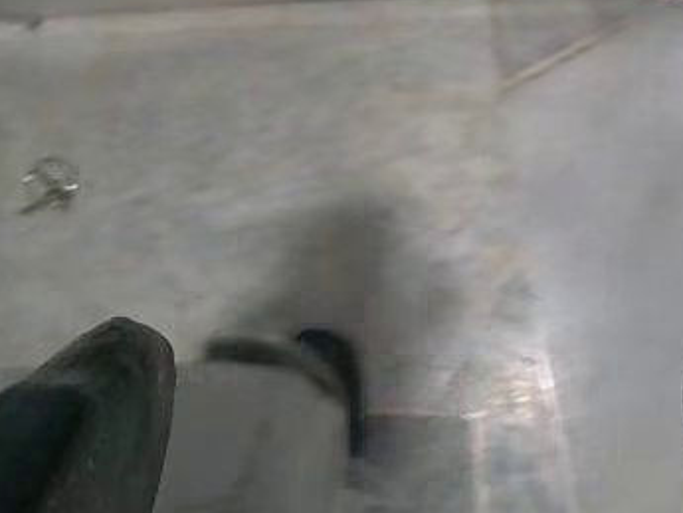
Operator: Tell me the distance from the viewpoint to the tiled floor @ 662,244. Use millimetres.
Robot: 608 millimetres
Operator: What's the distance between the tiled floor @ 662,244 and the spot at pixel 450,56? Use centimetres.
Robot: 21.9 centimetres
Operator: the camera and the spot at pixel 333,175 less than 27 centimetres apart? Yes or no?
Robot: No
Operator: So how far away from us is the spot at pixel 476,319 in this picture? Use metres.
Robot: 0.620 metres
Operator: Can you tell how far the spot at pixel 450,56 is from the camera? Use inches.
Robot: 25.2 inches
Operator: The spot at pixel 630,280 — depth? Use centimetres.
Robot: 60.8 centimetres
